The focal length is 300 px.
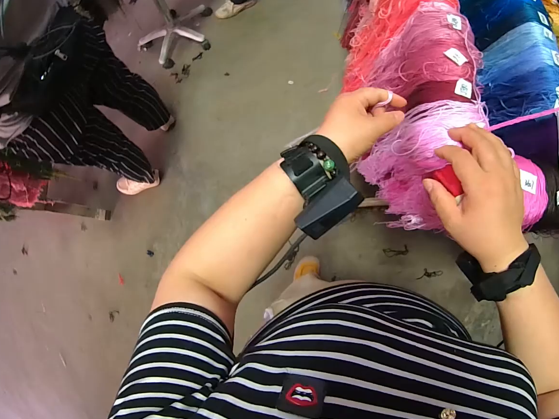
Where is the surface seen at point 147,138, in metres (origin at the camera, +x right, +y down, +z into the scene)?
(-0.698, -0.355, 1.400)

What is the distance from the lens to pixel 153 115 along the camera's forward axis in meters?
1.118

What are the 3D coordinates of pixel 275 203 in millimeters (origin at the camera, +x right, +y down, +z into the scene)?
(-4, -6, 304)

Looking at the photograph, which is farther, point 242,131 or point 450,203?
point 242,131

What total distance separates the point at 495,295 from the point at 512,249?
1.98 inches

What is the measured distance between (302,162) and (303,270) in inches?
40.99

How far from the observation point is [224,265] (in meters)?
0.298

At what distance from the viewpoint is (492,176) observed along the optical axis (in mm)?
226

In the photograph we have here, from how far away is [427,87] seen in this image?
321 mm

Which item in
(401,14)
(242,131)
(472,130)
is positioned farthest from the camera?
(242,131)

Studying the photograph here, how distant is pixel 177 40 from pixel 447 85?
5.418 ft

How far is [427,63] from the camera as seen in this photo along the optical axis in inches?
12.43

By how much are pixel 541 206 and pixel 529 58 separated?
0.269m

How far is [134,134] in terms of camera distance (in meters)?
1.401

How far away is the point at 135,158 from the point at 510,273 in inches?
45.96

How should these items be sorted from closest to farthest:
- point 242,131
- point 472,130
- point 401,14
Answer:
point 472,130
point 401,14
point 242,131

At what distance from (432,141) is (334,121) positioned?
0.115m

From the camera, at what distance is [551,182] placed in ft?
0.837

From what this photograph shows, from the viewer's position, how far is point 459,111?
0.281 m

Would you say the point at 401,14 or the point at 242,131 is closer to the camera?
the point at 401,14

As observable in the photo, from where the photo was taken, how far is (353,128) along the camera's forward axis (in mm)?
305

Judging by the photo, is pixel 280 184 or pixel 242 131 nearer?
pixel 280 184

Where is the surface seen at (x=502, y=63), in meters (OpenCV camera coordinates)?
(0.385, -0.269, 0.367)
